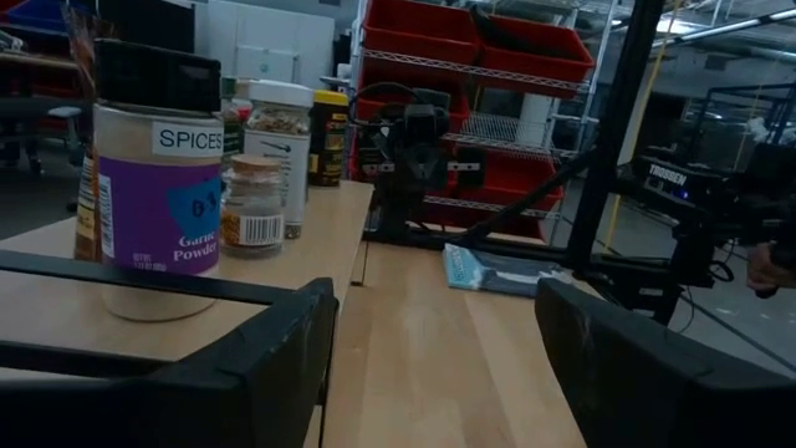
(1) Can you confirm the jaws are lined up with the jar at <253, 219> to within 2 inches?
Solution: no
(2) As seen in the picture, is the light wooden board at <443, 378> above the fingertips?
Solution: No.
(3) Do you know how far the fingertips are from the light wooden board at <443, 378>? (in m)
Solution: 0.319 metres from the fingertips.
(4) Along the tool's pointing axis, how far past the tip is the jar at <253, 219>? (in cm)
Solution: The jar at <253, 219>: 13.3 centimetres.
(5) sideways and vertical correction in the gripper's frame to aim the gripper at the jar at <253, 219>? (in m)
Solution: Go 0.100 metres to the left and 0.023 metres down.
